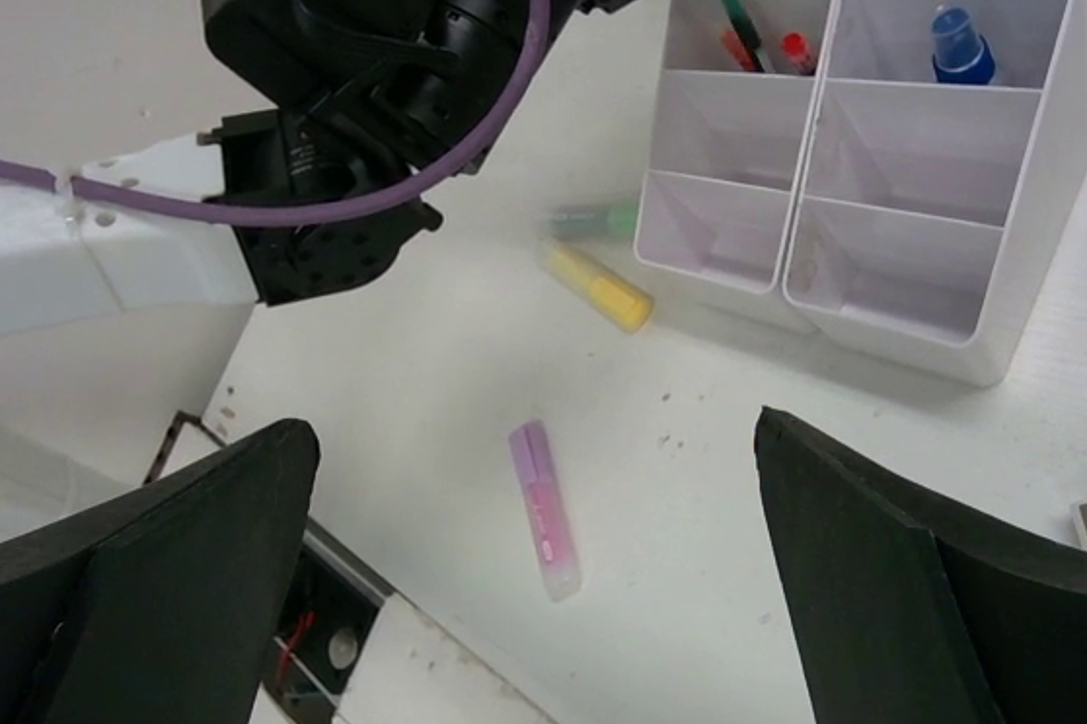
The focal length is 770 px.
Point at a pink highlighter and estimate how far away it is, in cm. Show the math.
Pixel: (528, 442)
Edge pixels: (524, 424), (567, 596)
Size in pixels = √((567 - 524)² + (596 - 424)²) = 177 px
True size ≈ 11.7 cm
Distance from the camera = focal length · true size / size in pixels = 770 · 11.7 / 177 = 50.9 cm
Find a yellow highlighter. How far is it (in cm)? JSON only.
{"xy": [571, 267], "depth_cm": 55.5}
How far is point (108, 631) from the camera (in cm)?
8.1
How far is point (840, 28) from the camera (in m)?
0.35
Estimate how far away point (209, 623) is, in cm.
10.4
